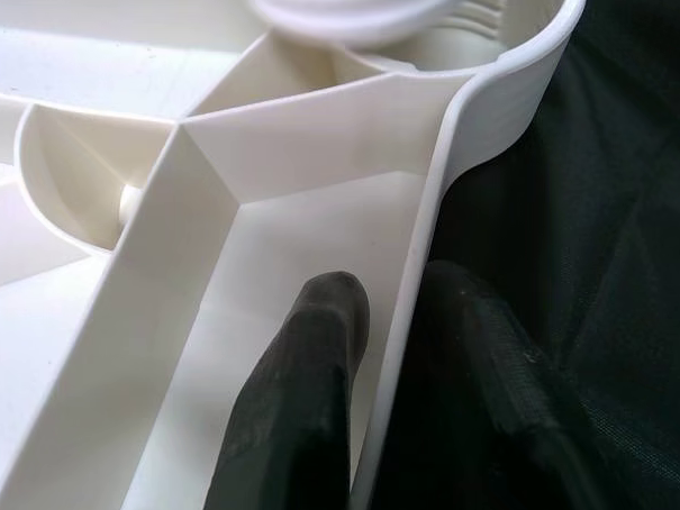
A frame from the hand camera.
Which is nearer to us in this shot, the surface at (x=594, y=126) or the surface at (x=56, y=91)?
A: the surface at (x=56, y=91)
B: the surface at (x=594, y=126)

B

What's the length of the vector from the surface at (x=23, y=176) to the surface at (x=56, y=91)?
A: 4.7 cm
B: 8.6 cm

B

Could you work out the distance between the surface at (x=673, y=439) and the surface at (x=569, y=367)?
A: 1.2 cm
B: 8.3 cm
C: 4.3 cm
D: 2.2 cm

D

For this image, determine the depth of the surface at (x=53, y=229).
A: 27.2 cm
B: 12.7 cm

B

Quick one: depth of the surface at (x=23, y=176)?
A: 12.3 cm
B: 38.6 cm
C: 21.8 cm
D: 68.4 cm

A

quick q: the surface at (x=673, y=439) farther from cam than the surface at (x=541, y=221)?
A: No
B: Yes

A

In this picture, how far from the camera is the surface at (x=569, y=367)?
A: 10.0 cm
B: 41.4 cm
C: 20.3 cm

A

